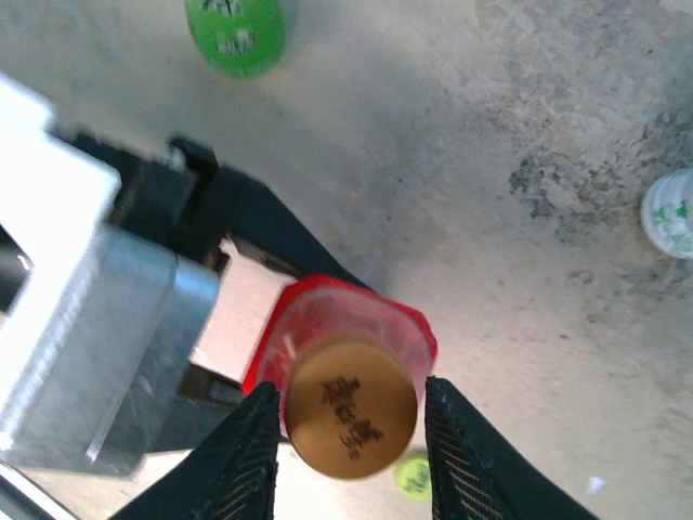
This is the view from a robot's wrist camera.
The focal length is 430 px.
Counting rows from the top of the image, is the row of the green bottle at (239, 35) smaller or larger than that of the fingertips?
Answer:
The row number is smaller for the green bottle at (239, 35).
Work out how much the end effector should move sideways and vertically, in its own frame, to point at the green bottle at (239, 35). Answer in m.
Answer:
Move the gripper 0.074 m left and 0.074 m up.
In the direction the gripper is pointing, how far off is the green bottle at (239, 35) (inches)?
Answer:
The green bottle at (239, 35) is 9.4 in ahead.
